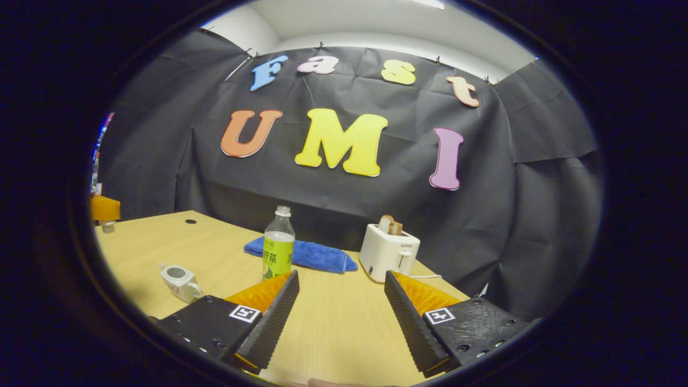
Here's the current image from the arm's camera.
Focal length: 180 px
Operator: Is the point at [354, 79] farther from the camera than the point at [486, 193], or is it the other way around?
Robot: point at [354, 79]
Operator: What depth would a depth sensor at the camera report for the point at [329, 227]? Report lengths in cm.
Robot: 70
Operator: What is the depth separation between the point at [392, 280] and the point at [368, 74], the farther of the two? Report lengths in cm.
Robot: 59
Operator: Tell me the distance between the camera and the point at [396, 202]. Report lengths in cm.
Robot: 67
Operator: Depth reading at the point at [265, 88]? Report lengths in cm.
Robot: 76
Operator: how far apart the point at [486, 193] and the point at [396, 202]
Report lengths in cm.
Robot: 45
